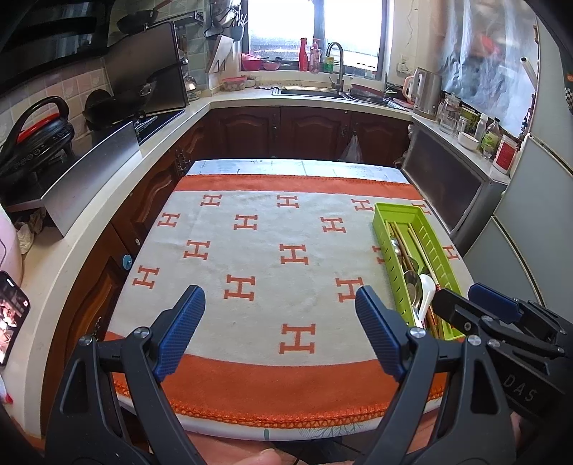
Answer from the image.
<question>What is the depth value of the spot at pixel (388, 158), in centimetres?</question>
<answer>Approximately 112.6 centimetres</answer>
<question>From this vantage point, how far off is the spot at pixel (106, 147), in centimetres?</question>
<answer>Approximately 36.3 centimetres</answer>
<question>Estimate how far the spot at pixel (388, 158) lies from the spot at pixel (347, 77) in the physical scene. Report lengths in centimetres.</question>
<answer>Approximately 68.8 centimetres</answer>
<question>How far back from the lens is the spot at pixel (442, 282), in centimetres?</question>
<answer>Approximately 30.5 centimetres</answer>
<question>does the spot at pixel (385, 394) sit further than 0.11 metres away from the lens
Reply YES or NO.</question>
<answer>YES</answer>
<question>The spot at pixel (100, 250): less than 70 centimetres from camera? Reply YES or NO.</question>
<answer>YES</answer>
